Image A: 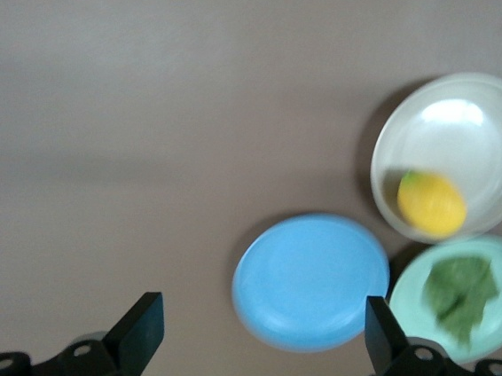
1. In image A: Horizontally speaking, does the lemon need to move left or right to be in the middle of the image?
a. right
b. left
b. left
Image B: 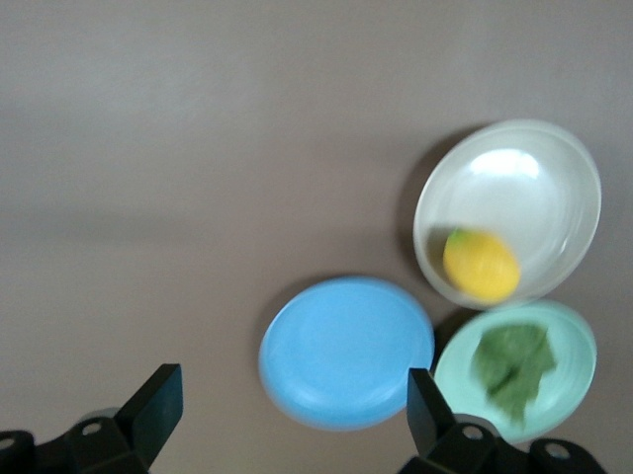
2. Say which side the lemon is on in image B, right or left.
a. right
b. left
a. right
